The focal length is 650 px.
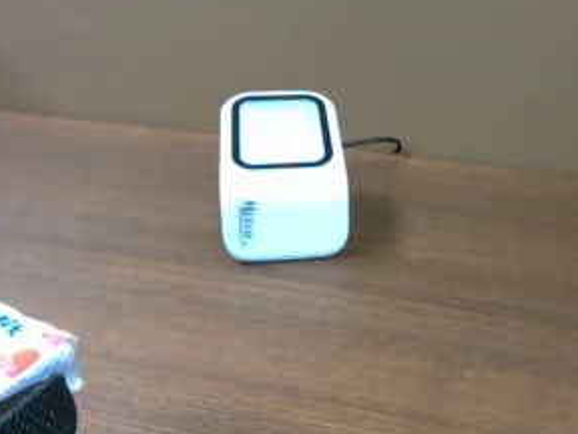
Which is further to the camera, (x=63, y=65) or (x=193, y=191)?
(x=63, y=65)

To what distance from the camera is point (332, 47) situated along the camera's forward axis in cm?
60.6

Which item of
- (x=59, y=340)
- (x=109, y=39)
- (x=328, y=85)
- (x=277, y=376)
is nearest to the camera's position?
(x=59, y=340)

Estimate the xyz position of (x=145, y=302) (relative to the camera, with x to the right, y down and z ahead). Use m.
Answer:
(-0.090, 0.054, 0.443)

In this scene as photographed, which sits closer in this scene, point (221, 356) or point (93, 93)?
point (221, 356)

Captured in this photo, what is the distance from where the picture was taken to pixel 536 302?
0.417m

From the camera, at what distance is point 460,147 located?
610mm

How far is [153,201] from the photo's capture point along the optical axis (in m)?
0.565

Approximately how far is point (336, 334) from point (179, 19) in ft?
1.260

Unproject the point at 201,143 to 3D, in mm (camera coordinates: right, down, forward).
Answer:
(-84, -74, 670)

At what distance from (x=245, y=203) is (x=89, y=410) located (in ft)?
0.524

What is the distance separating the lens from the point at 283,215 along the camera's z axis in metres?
0.457

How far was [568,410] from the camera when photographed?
1.097 feet

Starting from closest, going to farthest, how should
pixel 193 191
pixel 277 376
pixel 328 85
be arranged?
pixel 277 376
pixel 193 191
pixel 328 85

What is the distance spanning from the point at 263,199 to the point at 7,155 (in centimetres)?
32.7

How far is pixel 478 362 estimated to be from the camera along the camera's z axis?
1.219 feet

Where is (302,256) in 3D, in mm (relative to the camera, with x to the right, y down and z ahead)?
(11, 27, 473)

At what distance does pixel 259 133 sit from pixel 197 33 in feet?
0.689

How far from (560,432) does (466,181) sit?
288mm

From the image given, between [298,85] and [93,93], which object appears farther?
[93,93]

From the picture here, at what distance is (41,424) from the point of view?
0.094 m

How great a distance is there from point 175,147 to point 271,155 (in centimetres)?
21.5

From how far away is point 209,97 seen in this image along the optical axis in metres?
0.676
